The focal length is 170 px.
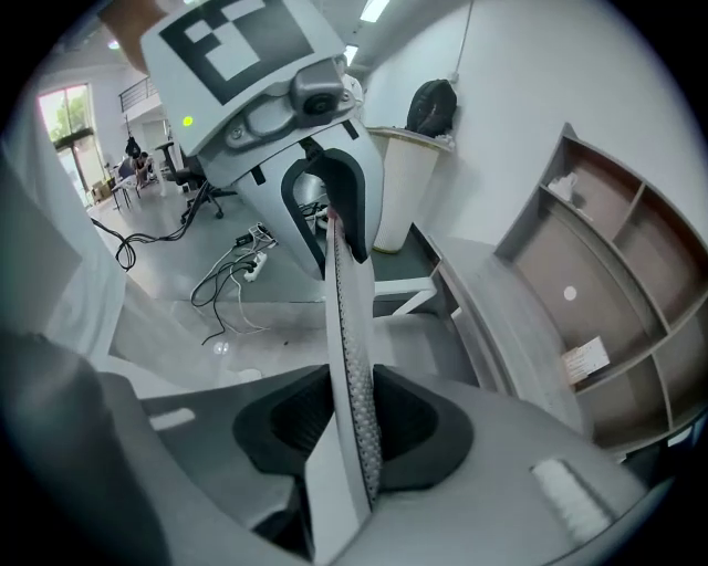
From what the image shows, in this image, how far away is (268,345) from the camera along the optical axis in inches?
35.23

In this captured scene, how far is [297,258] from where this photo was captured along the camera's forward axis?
0.377 feet

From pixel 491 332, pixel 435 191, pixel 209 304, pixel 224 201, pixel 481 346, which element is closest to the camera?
pixel 491 332

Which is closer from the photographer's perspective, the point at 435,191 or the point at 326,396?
the point at 326,396

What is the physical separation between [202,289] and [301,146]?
104.0 cm

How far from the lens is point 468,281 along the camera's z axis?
435 millimetres

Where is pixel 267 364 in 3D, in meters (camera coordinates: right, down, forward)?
(-0.487, 0.458, 0.825)

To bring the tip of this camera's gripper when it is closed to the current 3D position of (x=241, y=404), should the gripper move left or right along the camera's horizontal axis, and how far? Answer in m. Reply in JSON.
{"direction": "left", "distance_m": 0.035}

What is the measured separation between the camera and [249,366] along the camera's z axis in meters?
0.79

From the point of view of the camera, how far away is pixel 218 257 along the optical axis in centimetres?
90.6

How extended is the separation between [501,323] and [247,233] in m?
1.47

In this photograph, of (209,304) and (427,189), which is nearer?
(209,304)

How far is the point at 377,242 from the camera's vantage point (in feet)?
3.78

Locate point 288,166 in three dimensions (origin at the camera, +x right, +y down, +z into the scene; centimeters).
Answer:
(-3.8, -6.8, 8.3)

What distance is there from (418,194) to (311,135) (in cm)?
100.3

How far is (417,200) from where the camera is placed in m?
0.92

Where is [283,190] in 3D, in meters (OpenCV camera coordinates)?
(-0.042, -0.056, 0.089)

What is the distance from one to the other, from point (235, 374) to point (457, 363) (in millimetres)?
1117

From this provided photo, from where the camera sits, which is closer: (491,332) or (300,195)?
(491,332)

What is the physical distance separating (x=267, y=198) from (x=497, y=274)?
698 millimetres

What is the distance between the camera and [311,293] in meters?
0.86

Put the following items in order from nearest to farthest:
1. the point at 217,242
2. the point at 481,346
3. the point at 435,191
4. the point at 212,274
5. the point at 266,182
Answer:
the point at 266,182
the point at 481,346
the point at 212,274
the point at 217,242
the point at 435,191

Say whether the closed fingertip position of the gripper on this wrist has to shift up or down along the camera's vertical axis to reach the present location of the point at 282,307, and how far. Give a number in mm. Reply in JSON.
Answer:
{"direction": "down", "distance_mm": 76}

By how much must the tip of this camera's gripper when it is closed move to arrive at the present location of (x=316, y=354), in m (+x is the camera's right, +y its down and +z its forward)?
(-0.207, 0.363, 0.810)

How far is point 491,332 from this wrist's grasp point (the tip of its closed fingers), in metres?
0.41

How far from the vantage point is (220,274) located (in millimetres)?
817

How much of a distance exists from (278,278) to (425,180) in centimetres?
100.0
